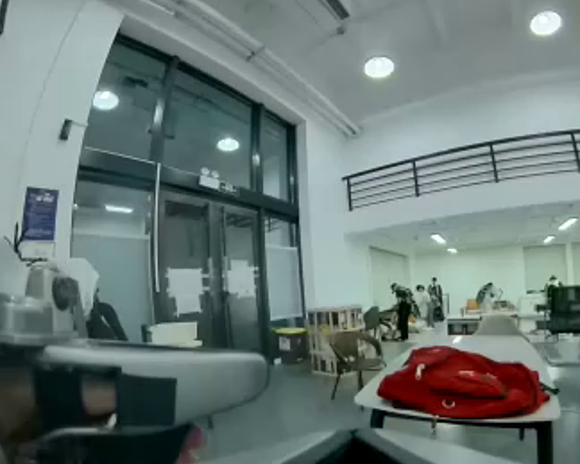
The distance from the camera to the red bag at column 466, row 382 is fifty-four centimetres.
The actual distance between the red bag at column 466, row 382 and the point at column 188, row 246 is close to three hundred forty-two centimetres.
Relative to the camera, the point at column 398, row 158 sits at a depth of five hundred thirty-five centimetres.
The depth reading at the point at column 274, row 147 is five hundred twenty-four centimetres.
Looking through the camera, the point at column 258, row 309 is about four hundred three centimetres away.
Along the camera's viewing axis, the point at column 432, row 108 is five hundred three centimetres out.
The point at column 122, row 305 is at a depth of two hundred eighty-three centimetres.
